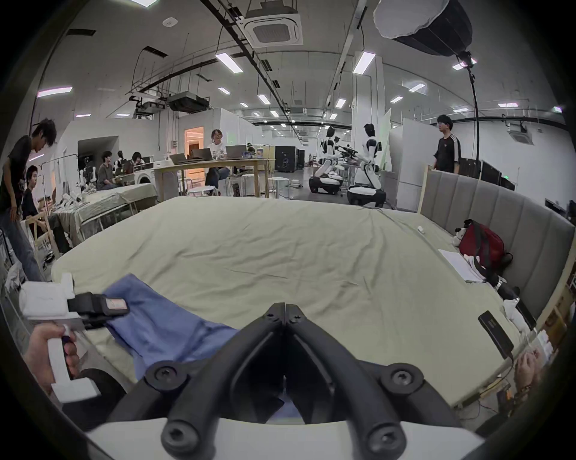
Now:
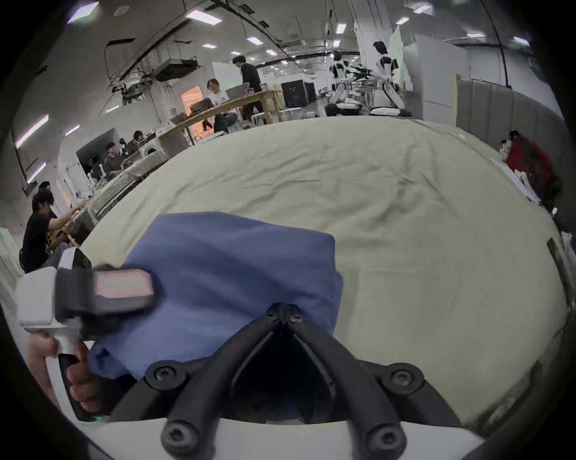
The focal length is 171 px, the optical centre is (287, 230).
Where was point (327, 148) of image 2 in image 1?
[298, 245]
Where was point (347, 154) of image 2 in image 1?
[312, 255]
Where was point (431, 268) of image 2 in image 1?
[346, 346]
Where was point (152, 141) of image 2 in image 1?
[148, 171]
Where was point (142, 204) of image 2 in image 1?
[139, 249]
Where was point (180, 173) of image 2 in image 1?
[175, 229]
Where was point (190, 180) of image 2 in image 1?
[186, 244]
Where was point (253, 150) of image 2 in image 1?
[240, 229]
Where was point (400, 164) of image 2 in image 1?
[349, 267]
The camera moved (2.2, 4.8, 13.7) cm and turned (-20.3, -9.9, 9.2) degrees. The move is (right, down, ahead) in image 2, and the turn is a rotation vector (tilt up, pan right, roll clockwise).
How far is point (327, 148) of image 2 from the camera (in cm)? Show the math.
In image 1: (298, 245)
Lens distortion: too large to triangulate
Depth ≈ 39.7 cm
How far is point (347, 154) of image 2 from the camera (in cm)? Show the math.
In image 1: (312, 255)
Lens distortion: too large to triangulate
Depth ≈ 34.9 cm
